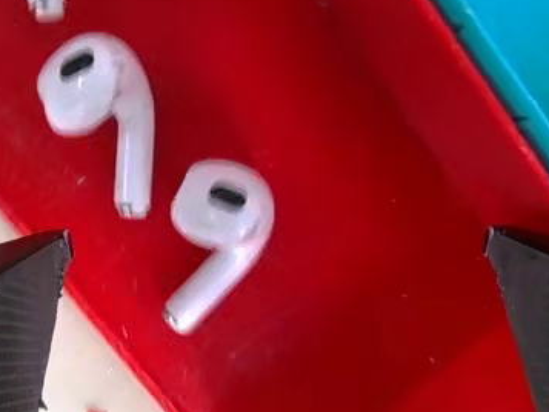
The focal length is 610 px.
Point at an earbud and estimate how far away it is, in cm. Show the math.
Position in the image: (94, 79)
Edge pixels: (59, 48), (152, 164)
Apparent size = √((152 − 59)² + (164 − 48)²) = 149 px
Real size ≈ 3.8 cm
Depth = focal length × real size / apparent size = 610 × 3.8 / 149 = 15.6 cm
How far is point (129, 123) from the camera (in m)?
0.157
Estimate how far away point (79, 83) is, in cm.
15.0
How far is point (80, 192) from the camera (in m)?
0.167
